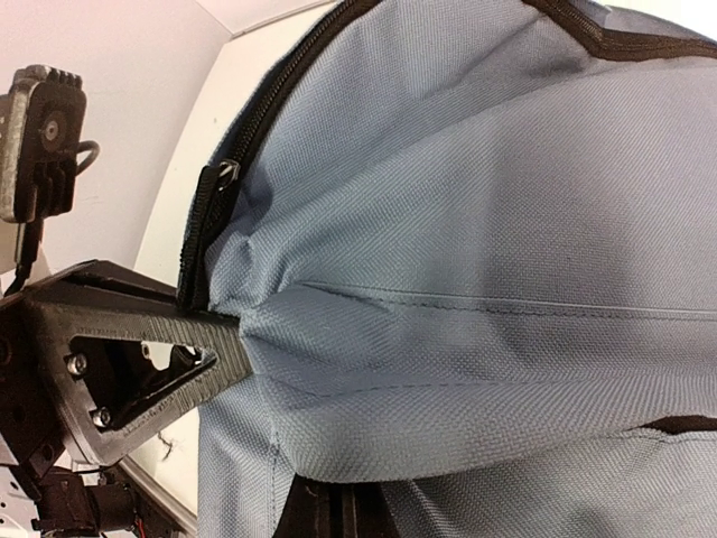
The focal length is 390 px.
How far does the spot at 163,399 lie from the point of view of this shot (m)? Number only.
0.113
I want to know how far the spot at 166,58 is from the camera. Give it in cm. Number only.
55.1
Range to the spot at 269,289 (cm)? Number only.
12.4
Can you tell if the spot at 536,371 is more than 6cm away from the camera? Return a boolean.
true
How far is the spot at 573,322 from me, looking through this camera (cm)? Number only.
11.4
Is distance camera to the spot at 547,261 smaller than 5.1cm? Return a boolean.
false
